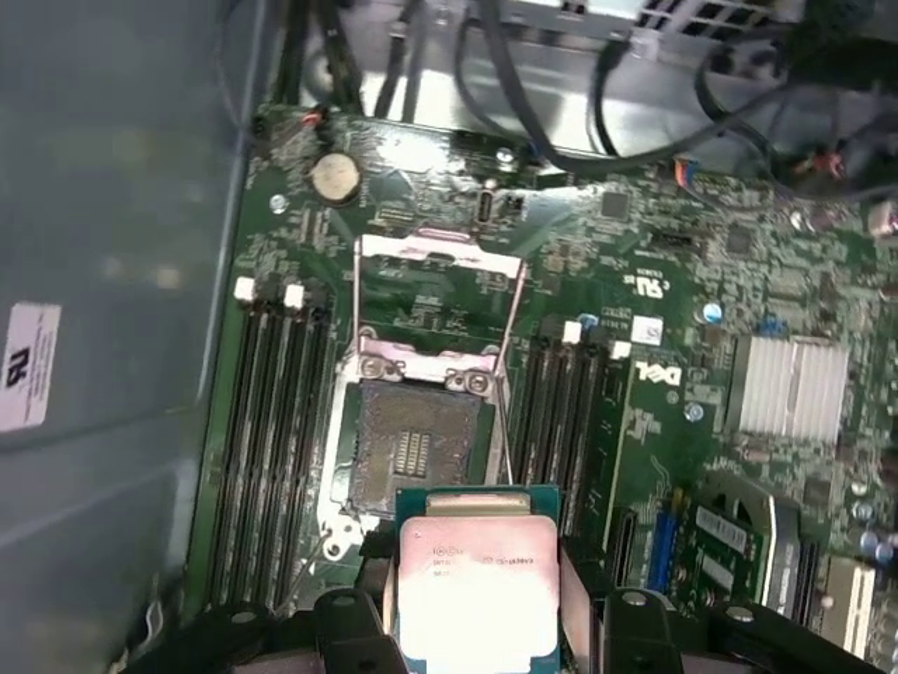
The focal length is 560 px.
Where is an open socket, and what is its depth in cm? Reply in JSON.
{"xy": [413, 448], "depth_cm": 24.2}
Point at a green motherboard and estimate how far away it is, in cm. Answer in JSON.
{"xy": [661, 281], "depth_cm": 24.8}
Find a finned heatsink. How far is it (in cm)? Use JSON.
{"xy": [793, 386], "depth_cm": 23.9}
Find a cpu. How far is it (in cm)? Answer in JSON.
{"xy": [477, 584], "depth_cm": 14.3}
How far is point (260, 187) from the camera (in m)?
0.24
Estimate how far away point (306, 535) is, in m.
0.24
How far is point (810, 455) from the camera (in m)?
0.25
